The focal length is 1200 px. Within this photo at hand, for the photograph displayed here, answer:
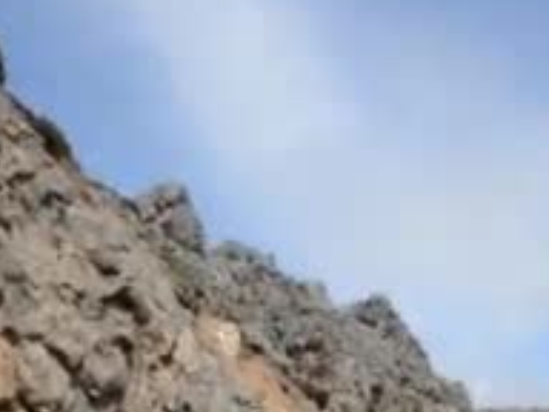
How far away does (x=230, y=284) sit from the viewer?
5051cm

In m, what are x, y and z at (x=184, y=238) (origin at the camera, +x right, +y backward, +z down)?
(-3.65, -49.02, 1.38)

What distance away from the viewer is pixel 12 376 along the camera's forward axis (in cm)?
2052

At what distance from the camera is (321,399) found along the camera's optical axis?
176 feet

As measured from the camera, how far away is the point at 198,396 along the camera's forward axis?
32.3 metres

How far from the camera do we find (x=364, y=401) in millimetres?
62175

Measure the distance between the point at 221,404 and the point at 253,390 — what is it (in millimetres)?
8671

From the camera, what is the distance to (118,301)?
93.6ft

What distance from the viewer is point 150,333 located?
99.1 feet

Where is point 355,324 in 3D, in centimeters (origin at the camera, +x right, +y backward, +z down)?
(525, -7694, 767)

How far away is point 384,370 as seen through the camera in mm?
72841

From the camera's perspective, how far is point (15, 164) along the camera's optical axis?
84.5ft

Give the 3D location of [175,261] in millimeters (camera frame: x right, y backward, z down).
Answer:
(-3300, -40422, 1900)
